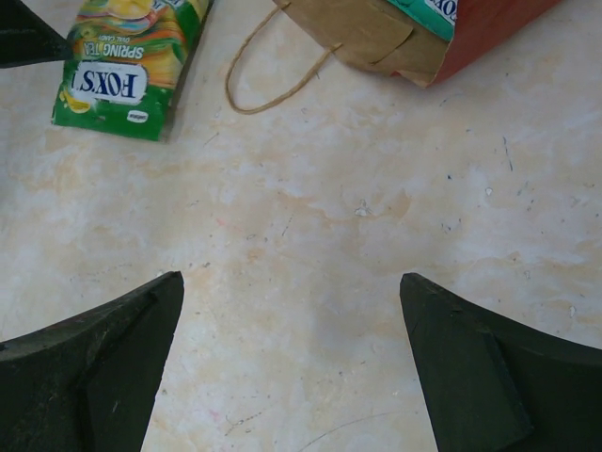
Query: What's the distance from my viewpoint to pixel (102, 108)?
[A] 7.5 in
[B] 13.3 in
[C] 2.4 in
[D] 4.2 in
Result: B
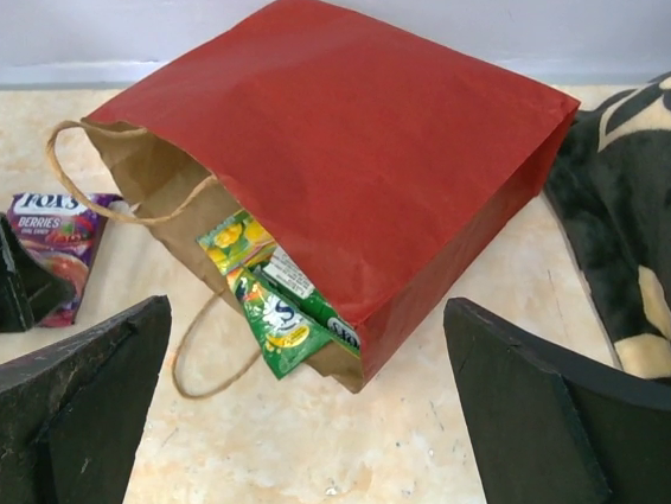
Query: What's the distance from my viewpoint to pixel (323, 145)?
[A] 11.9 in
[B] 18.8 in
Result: A
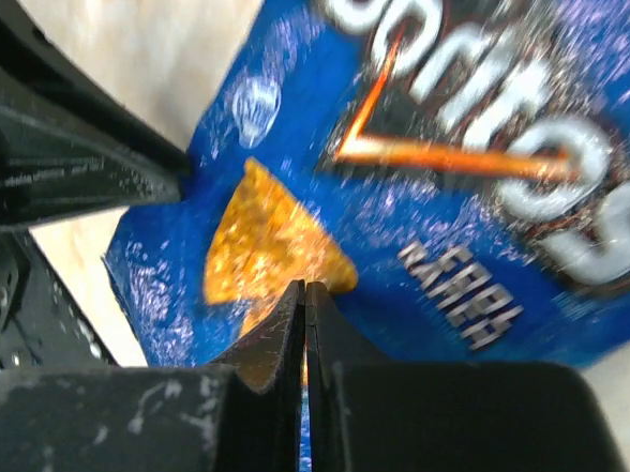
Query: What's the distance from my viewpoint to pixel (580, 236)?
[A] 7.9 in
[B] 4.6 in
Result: B
